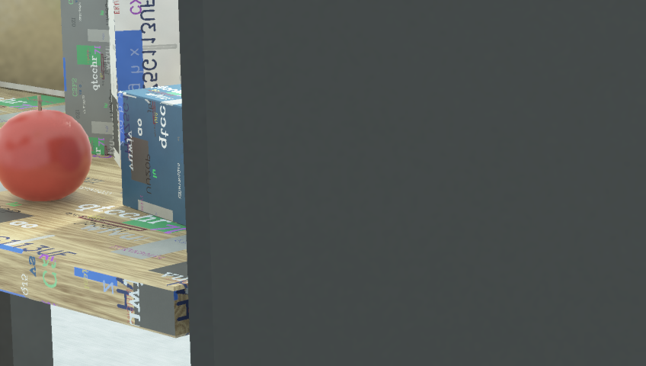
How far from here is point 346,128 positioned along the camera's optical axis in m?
1.27

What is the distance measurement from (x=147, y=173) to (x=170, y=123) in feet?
0.16

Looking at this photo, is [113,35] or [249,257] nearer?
[249,257]

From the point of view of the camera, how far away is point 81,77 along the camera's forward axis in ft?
5.43

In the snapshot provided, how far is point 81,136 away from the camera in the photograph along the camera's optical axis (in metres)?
1.49

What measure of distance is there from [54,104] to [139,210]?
460 mm

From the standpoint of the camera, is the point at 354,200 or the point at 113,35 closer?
the point at 354,200

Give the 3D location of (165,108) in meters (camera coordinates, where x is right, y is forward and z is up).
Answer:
(-0.099, 1.412, 0.047)

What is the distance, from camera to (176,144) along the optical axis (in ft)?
4.62

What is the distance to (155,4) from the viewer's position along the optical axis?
5.206 ft

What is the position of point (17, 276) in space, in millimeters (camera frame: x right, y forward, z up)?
(-186, 1362, -57)

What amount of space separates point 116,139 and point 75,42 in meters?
0.09

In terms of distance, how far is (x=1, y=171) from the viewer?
4.846 ft

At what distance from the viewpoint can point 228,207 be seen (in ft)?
3.99

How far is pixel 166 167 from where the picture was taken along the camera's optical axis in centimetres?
142.1

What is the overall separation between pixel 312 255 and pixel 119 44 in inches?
14.82

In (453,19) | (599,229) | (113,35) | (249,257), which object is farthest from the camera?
(113,35)

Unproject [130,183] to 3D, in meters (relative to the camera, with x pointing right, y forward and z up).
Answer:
(-0.126, 1.464, 0.000)

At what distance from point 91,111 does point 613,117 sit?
1.371 ft

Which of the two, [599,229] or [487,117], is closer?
[487,117]

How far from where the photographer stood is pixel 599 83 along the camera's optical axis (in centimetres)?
142.7

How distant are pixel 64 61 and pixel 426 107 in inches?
16.84

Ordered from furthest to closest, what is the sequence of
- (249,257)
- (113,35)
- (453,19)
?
(113,35) > (453,19) > (249,257)
